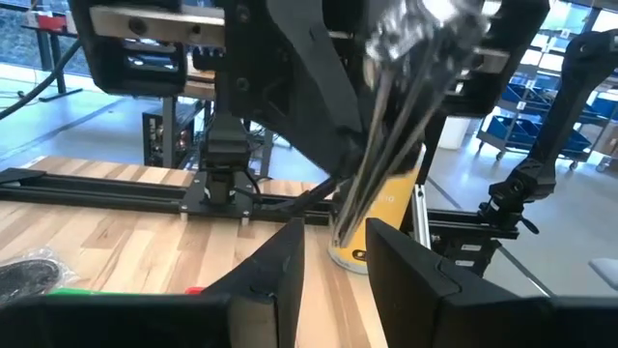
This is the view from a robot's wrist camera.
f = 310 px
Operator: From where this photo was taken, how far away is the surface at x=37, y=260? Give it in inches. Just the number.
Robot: 15.9
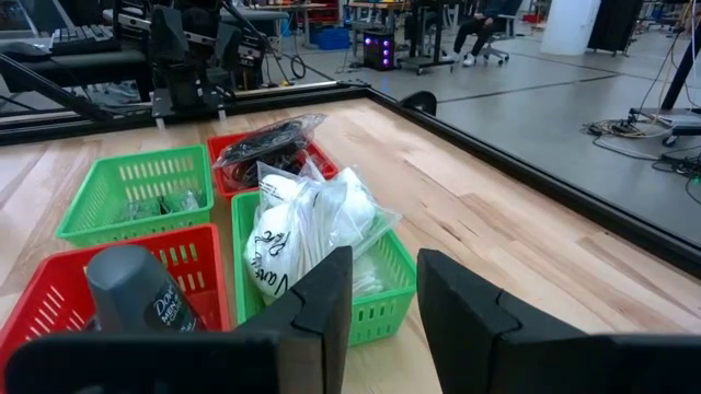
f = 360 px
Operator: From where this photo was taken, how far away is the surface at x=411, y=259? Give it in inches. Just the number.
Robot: 9.2
